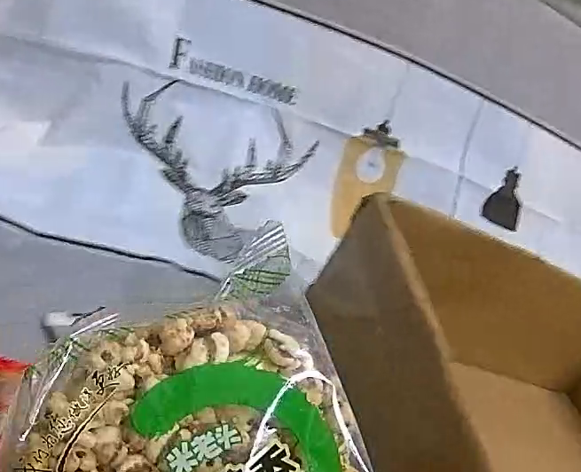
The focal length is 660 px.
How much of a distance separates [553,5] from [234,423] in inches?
26.48

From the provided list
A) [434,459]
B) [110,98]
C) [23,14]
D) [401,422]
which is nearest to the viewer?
[434,459]

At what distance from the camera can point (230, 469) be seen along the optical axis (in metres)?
0.120

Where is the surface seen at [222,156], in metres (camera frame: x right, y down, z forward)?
(-0.061, -0.073, 0.601)

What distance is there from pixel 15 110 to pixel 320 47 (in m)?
0.281

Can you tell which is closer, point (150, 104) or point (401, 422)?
point (401, 422)

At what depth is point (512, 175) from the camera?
0.704 meters

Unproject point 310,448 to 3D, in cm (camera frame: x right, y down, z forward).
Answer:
(0.4, 4.2, 12.8)

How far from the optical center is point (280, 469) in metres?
0.124

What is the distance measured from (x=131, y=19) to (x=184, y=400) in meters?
0.475

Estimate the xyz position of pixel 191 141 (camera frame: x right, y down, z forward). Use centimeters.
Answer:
(-8.8, -8.6, 58.9)

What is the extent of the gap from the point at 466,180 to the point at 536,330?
0.238m

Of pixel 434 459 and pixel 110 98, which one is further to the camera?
pixel 110 98

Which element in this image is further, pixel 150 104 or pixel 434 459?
pixel 150 104

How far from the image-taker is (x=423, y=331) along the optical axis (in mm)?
298

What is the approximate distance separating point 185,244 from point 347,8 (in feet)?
0.920

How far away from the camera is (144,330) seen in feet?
0.449

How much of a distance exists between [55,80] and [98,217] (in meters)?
0.146

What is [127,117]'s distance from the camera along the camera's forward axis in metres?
0.559

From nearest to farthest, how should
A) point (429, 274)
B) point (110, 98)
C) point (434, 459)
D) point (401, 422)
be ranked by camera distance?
point (434, 459)
point (401, 422)
point (429, 274)
point (110, 98)

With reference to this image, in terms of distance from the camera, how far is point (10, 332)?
346mm

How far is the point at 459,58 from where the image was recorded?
645 mm

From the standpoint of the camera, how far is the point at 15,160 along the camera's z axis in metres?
0.481
